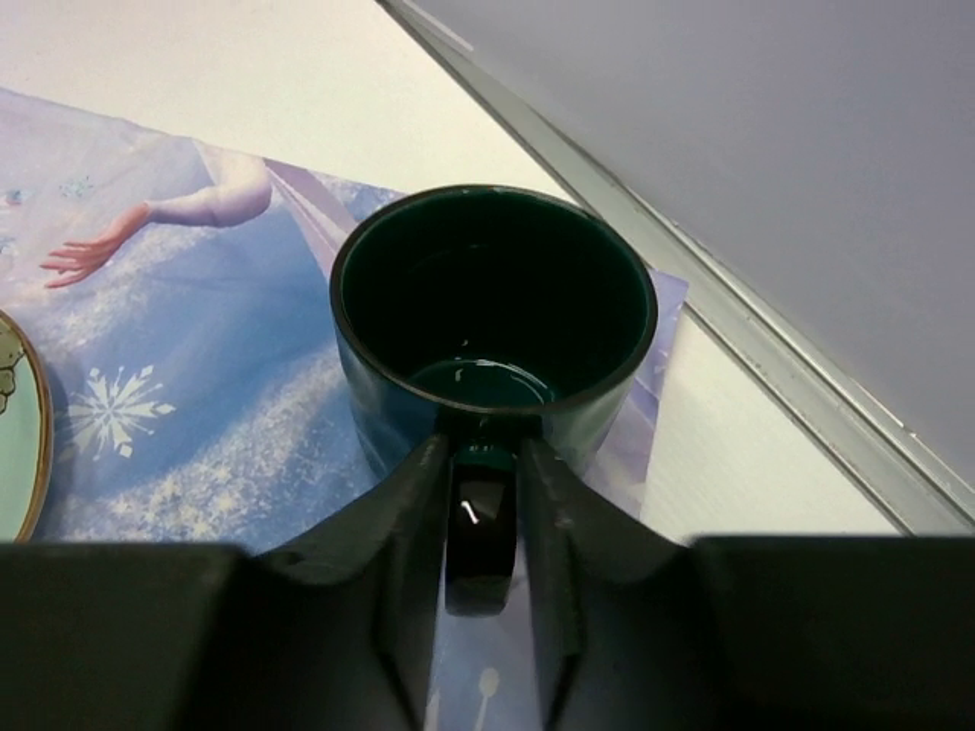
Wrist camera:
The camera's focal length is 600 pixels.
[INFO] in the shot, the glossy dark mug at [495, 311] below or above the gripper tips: above
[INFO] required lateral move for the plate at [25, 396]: left
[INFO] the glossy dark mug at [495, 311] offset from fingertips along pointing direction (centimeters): 7
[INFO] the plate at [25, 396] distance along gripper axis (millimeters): 44
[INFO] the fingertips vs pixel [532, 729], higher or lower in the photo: higher
